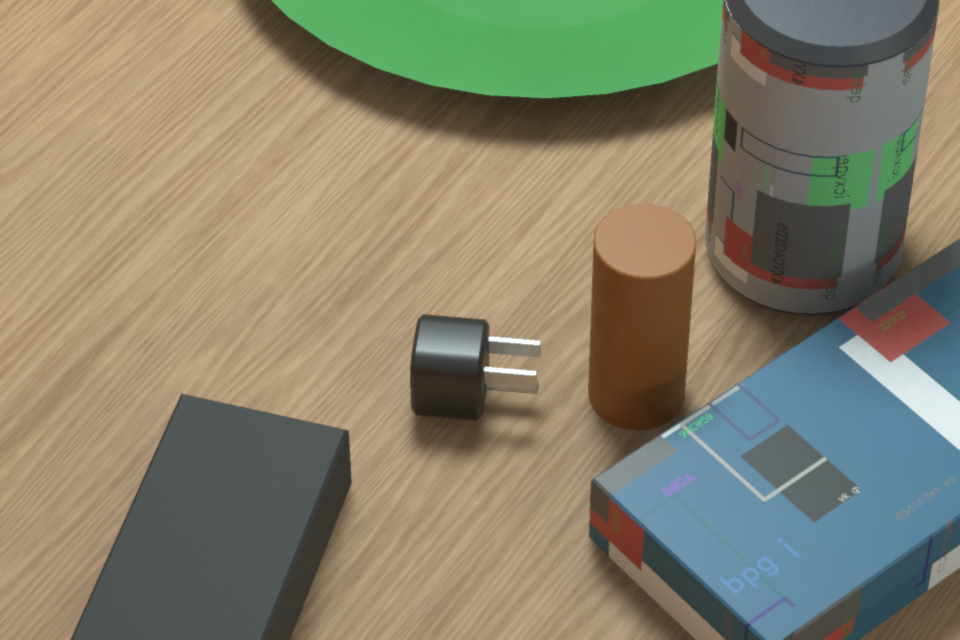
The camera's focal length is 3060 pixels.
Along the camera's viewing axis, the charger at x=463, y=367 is 95.9 cm out.
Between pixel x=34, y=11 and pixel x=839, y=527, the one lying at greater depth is pixel x=34, y=11.
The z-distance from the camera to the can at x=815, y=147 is 94.5 cm.
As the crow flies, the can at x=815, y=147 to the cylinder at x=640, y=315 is 7.6 cm.
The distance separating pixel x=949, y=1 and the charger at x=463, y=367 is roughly 26.5 cm.
